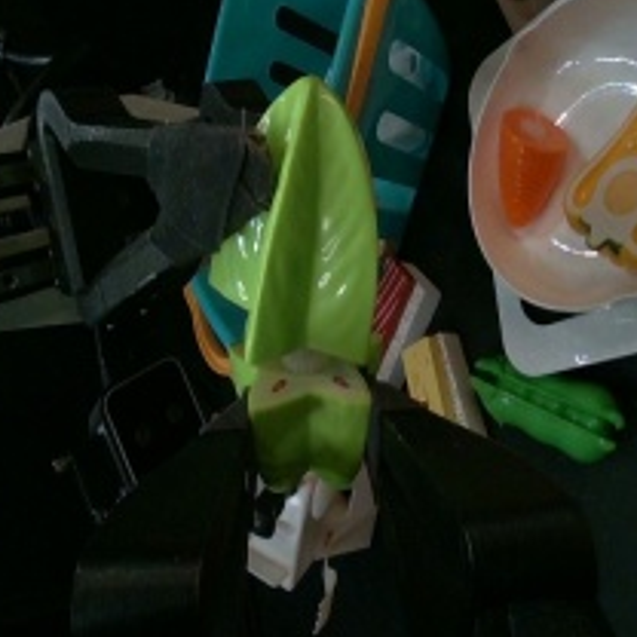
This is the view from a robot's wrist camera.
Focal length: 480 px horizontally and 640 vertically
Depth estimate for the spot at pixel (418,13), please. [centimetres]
approx. 36.7cm
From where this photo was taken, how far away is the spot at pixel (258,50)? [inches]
approx. 19.2in
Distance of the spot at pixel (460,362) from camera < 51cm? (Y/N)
Y
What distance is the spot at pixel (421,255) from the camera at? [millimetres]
approx. 432mm
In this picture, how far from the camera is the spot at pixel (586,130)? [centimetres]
approx. 29.6cm
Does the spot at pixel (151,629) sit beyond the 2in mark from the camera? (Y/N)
Y
